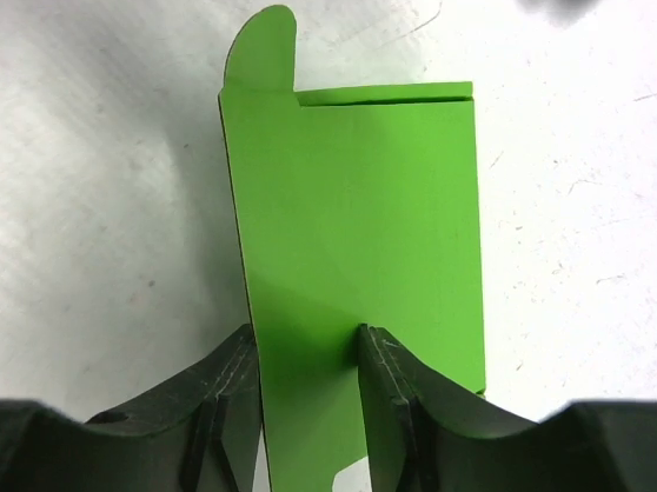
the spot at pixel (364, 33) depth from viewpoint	0.18 meters
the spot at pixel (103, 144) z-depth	0.14 meters
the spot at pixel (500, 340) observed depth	0.23 meters
